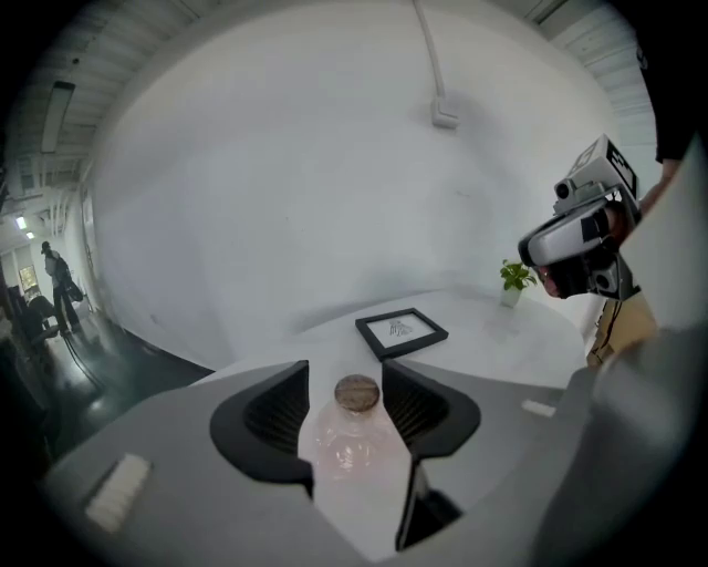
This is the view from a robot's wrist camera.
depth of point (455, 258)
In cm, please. 53.9 centimeters
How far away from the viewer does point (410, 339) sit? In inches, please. 11.1 inches
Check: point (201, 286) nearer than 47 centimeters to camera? Nope
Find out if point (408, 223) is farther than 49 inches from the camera Nope
